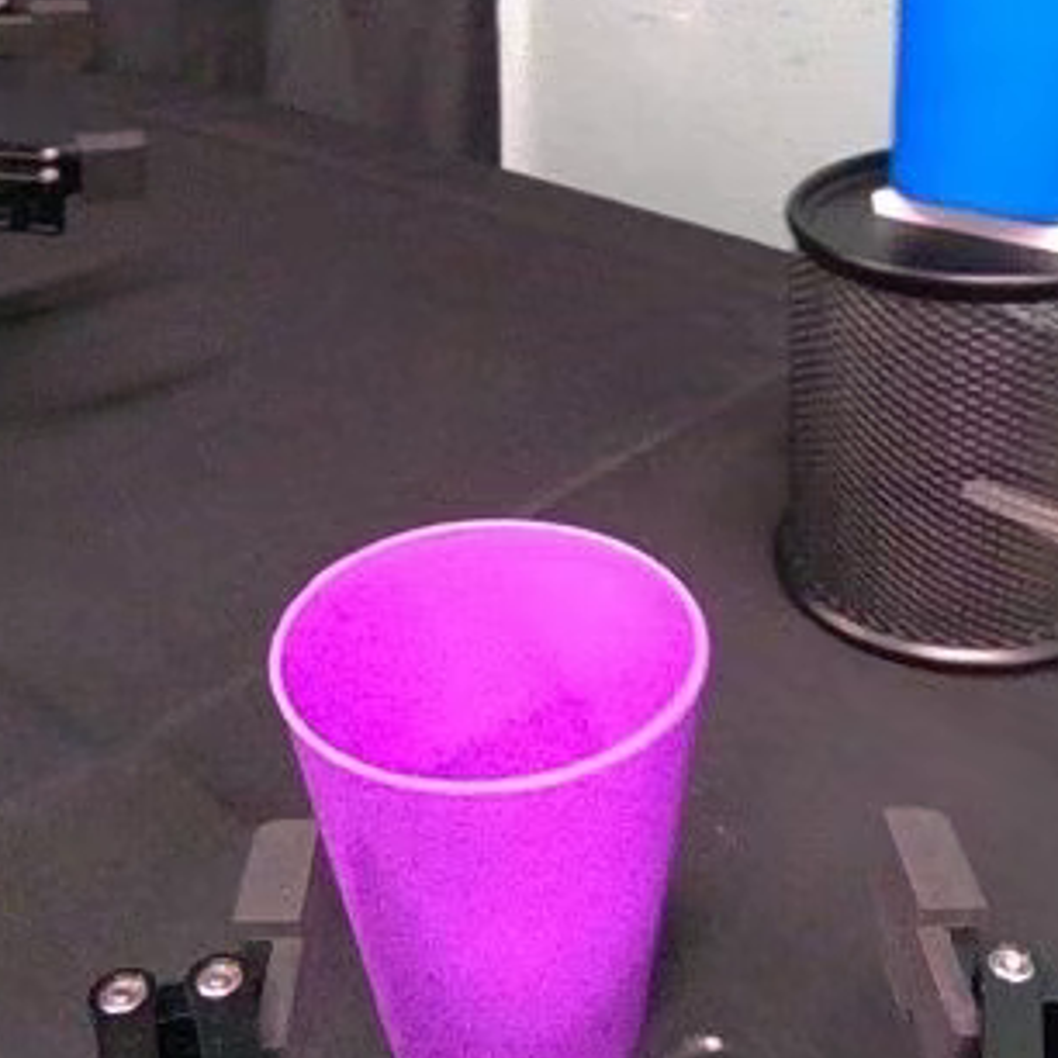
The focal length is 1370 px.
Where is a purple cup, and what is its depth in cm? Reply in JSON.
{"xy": [489, 675], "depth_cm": 23.2}
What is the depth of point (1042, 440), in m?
0.283
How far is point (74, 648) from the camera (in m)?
0.336
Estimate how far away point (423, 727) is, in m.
0.232
